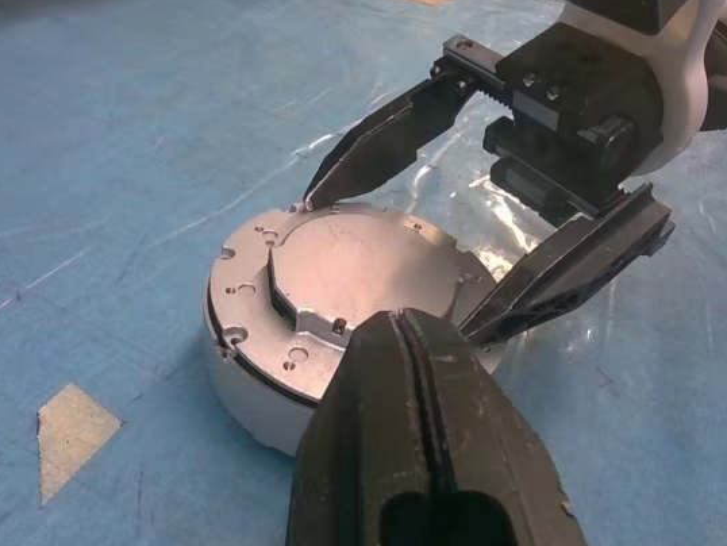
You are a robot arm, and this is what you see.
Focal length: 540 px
Camera distance of the spot at 679,195?
(a) 92.9 centimetres
(b) 32.7 centimetres
(c) 19.4 centimetres
(d) 55.1 centimetres
b
Camera distance of the spot at 30,391?
(a) 16.3 centimetres
(b) 29.6 centimetres
(c) 53.8 centimetres
(d) 9.0 centimetres
a
Camera distance of the spot at 693,380?
(a) 21.2 centimetres
(b) 3.3 centimetres
(c) 6.1 centimetres
(d) 11.4 centimetres
a
